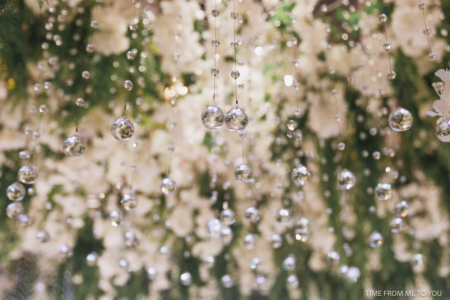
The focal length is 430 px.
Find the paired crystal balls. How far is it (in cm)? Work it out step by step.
Location: (229, 119)
Edges: (201, 116), (248, 121)
Span in pixels = √((248 − 201)² + (121 − 116)²) = 47 px
Actual span ≈ 6.1 cm
Depth = focal length × actual span ÷ span in pixels = 430 × 6.1 ÷ 47 = 55.8 cm
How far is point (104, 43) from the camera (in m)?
0.808
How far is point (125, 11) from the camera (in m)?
0.838
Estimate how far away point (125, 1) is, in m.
0.836
